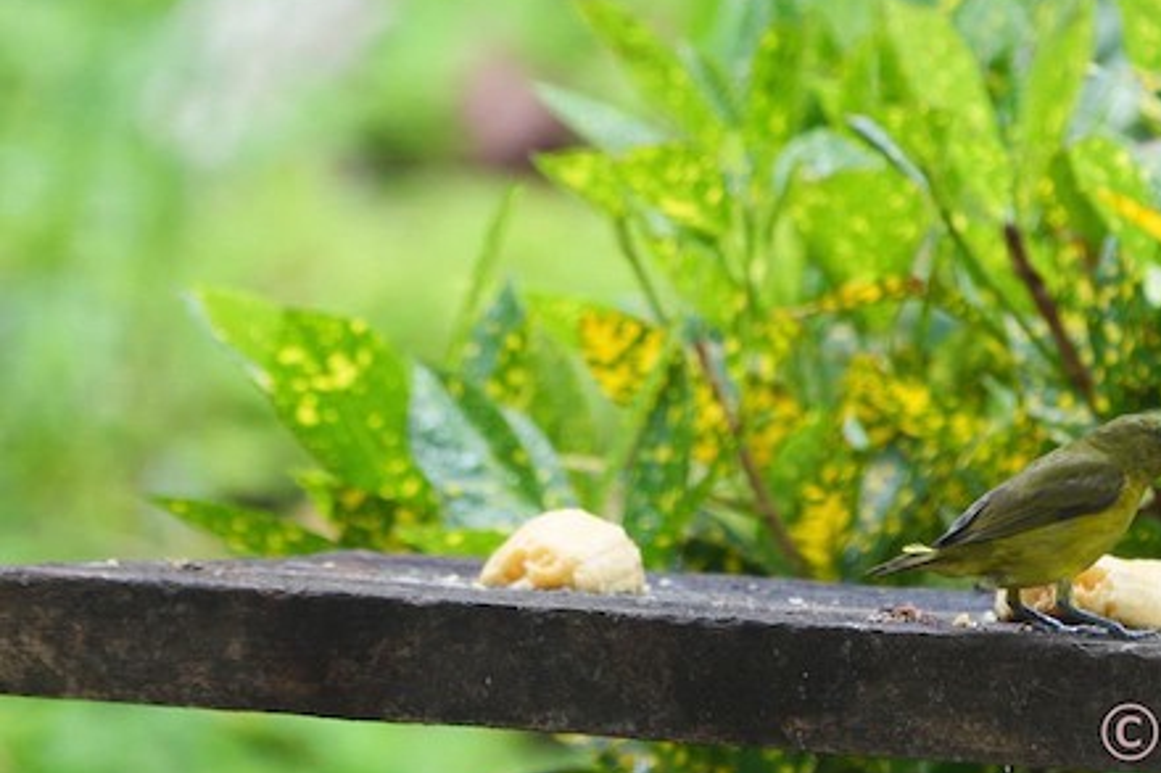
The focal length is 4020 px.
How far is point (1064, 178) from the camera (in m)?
1.472
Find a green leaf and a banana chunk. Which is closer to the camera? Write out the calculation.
Green leaf: at (331, 394), depth: about 140.3 cm
Banana chunk: at (1146, 594), depth: about 118.3 cm
Comparison: 118.3 < 140.3
Closer: banana chunk
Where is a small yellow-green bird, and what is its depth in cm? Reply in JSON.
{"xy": [1059, 518], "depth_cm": 113.8}
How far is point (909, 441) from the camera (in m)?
1.488
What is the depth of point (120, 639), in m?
1.117
